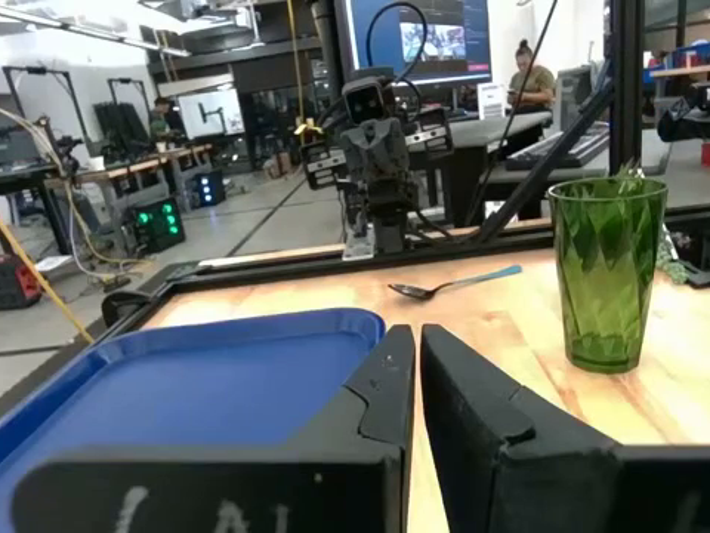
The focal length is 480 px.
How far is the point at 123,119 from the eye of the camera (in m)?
5.129

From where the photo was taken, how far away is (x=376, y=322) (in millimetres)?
536

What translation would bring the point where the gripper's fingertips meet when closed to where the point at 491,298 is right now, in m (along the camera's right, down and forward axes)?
(0.159, 0.020, 0.491)

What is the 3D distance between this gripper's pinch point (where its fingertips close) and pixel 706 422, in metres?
0.340

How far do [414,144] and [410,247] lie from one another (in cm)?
23.4

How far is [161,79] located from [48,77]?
1.438 m

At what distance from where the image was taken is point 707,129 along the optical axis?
832 millimetres

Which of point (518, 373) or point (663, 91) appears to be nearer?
point (518, 373)

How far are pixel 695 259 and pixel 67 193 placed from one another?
4.455 meters

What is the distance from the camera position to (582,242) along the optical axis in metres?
0.374

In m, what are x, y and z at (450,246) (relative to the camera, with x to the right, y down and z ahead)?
(0.155, -0.032, 0.769)

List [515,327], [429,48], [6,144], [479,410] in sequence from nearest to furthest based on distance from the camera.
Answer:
[479,410], [515,327], [429,48], [6,144]

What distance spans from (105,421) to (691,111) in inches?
42.98

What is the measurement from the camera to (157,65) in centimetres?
583.7

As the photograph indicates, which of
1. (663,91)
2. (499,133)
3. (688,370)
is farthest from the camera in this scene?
(663,91)

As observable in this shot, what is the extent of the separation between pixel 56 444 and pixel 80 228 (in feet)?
14.820

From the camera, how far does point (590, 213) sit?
0.359 metres

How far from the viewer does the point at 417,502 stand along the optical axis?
0.311 m

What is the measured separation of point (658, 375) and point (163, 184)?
532.4 cm

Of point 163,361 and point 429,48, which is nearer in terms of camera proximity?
point 163,361

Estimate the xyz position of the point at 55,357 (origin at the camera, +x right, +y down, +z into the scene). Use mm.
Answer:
(-1783, 544, 2899)

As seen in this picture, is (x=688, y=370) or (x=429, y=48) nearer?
(x=688, y=370)

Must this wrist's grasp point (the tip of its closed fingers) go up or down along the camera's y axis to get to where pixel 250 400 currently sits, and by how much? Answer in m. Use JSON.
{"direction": "down", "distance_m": 0.108}

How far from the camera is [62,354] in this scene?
9.626ft

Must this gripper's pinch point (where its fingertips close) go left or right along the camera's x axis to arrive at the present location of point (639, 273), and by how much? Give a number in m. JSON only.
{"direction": "right", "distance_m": 0.211}

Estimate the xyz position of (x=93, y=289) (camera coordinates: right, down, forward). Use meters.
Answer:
(-2.068, 0.184, 3.863)

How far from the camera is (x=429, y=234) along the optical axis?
0.850m
